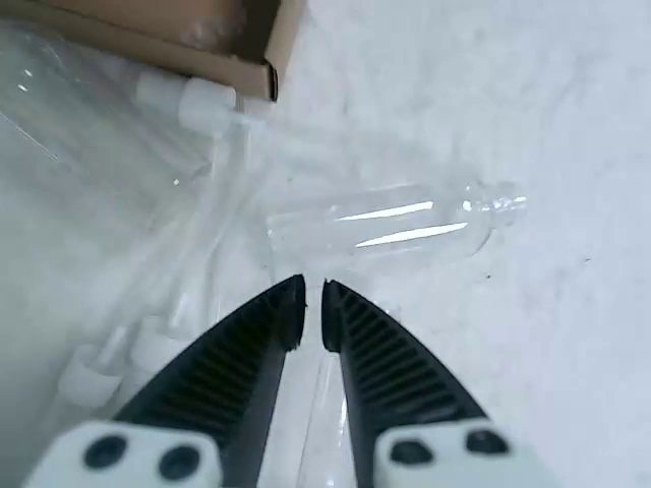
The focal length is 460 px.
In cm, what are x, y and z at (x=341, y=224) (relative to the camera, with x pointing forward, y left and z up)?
(22.3, -0.3, 1.0)

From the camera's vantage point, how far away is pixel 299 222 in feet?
0.727

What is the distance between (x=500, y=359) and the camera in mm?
228

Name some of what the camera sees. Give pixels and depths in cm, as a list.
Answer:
- bottle (397, 230): 22.6 cm

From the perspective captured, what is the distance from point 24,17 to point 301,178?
5.53 inches

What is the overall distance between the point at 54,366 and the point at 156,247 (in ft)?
0.226

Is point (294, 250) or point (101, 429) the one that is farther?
point (294, 250)

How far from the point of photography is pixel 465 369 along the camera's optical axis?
227 millimetres

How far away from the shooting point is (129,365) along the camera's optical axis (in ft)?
0.669

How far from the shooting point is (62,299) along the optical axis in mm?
206

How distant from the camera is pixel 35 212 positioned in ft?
0.672

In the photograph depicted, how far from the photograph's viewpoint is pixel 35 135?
205 mm

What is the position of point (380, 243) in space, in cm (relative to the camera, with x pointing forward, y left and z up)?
(22.6, -2.3, 0.0)

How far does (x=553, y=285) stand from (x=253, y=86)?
0.175m

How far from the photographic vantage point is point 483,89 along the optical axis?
0.771 ft

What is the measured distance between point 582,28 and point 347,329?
22.6cm

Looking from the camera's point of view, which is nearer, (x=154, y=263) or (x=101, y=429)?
(x=101, y=429)
